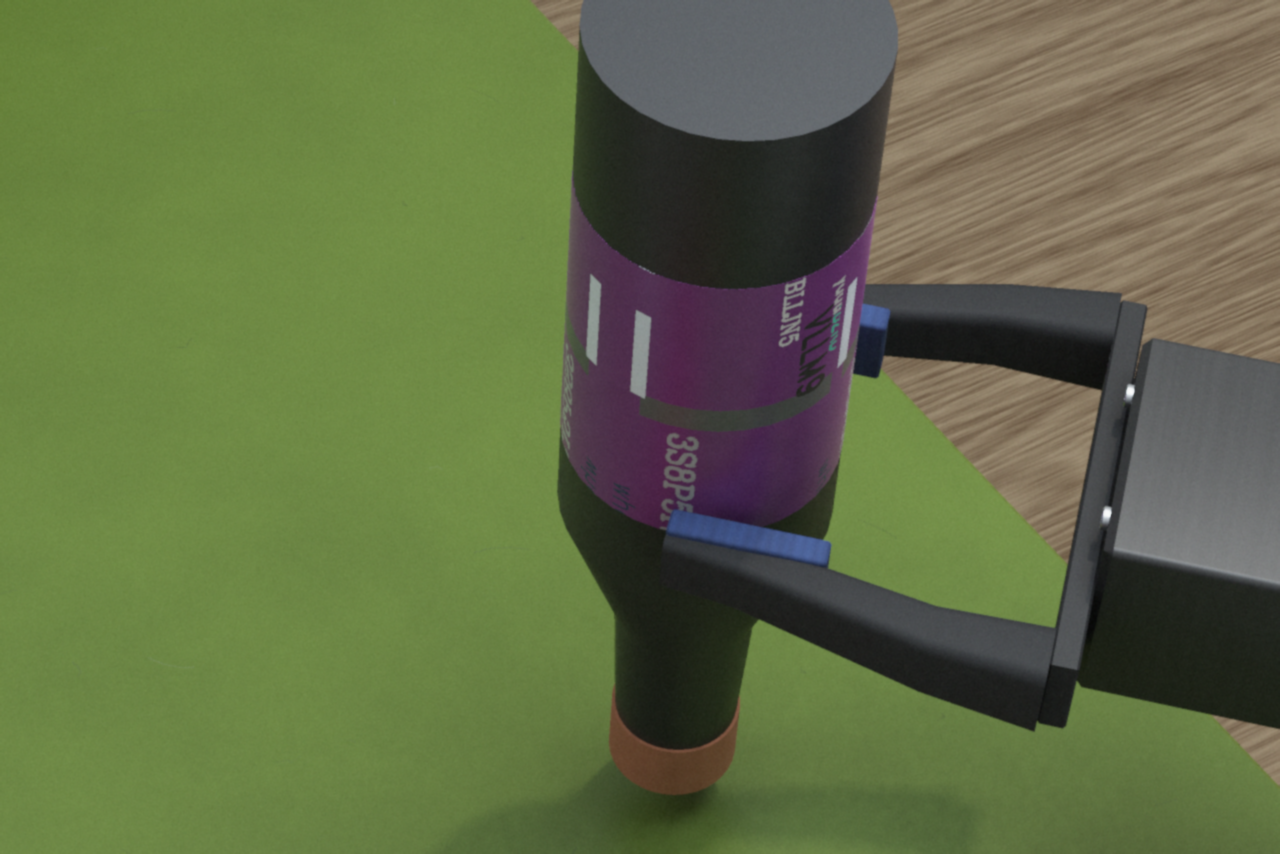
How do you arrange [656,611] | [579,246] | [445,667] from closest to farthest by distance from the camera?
[579,246], [656,611], [445,667]

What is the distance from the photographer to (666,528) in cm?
74.4

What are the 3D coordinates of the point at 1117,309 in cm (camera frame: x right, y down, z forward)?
(10.3, -2.5, 77.8)

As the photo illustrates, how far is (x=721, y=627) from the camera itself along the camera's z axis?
781 mm

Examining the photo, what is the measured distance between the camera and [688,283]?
27.06 inches

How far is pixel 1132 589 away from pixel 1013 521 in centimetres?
20.0

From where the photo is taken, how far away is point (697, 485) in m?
0.732

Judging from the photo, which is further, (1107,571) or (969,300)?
(969,300)

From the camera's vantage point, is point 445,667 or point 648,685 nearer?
point 648,685

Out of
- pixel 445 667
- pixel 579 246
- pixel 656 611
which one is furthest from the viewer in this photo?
pixel 445 667

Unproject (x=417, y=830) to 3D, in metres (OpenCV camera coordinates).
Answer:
(-0.053, 0.096, 0.853)

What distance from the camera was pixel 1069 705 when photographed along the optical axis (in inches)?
28.49

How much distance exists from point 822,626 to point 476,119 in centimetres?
35.1

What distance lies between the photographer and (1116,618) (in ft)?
2.401

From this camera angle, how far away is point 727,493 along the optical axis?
2.409ft

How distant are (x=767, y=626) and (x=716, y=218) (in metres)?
0.244

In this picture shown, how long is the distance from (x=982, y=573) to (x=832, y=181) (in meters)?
0.257

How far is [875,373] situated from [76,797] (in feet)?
0.739

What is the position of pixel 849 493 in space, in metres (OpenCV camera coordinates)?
(0.054, 0.017, 0.932)

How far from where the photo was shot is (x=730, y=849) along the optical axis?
33.37 inches

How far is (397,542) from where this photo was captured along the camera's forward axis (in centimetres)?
92.2

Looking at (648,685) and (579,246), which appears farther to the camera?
(648,685)

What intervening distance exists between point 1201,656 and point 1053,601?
0.556 feet
